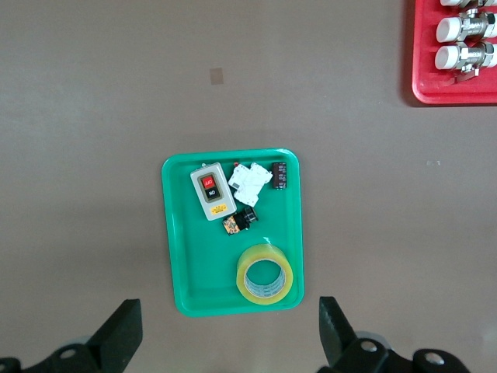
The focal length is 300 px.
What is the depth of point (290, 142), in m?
0.598
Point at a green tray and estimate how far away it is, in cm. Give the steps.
Position in the image: (204, 254)
Edges: (229, 150), (240, 313)
Span in the image = √((240 − 229)² + (313 − 150)²) = 163 px
Physical span ≈ 33.3 cm
Distance = focal length × physical span / span in the image = 300 × 33.3 / 163 = 61.3 cm
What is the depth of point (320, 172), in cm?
61.1
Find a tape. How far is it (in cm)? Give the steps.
Position in the image: (272, 293)
Edges: (249, 247), (276, 302)
Span in the image = √((276 − 249)² + (302 − 247)²) = 61 px
Physical span ≈ 12.1 cm
Distance = focal length × physical span / span in the image = 300 × 12.1 / 61 = 59.5 cm
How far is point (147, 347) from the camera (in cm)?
65.1
